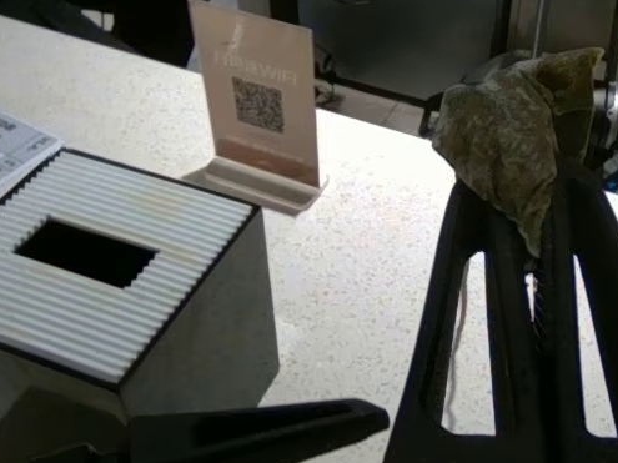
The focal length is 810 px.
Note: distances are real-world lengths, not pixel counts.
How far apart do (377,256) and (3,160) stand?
341mm

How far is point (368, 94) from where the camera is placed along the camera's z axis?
2.051 metres

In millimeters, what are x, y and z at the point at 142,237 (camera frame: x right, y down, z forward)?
(-86, 3, 454)

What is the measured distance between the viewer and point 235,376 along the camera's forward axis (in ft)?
1.650

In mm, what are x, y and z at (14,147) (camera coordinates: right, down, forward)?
(-252, -74, 756)

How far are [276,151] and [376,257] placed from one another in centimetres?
12.5

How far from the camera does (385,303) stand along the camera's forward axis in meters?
0.597

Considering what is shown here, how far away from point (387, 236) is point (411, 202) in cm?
4.4

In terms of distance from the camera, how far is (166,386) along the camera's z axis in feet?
1.409

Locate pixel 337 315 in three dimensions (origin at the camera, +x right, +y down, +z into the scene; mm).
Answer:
(22, 61, 594)

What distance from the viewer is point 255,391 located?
53.3 cm

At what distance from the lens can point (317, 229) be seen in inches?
25.87

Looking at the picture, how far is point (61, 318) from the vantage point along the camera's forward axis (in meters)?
0.419

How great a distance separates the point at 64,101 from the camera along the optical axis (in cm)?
80.2

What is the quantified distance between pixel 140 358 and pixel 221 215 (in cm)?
9.7

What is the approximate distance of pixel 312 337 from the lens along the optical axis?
58.4cm

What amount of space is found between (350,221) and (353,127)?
117 millimetres

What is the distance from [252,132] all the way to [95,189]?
0.701ft

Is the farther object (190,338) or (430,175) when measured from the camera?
(430,175)
